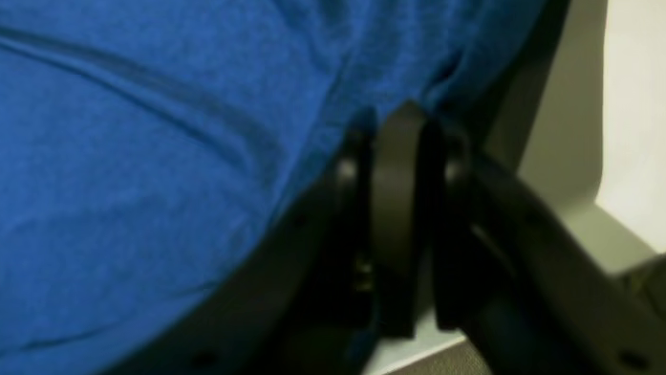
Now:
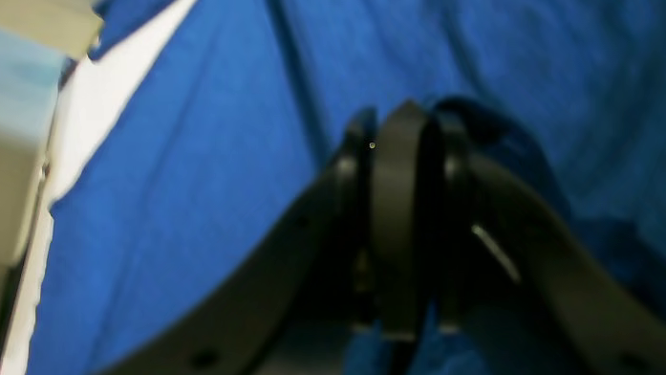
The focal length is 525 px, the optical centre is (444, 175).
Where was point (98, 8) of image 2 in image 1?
out of view
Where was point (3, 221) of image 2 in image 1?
out of view
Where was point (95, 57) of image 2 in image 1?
out of view
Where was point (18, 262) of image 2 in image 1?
out of view
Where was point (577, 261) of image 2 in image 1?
on the gripper
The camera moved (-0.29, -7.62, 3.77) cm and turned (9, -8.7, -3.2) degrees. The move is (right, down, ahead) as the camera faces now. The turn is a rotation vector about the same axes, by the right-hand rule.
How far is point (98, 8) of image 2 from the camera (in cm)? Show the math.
In image 1: out of view, so can't triangulate
Depth by eye ≈ 72.3 cm
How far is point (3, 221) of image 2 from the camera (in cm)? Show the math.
In image 1: out of view, so can't triangulate
Depth by eye ≈ 71.9 cm
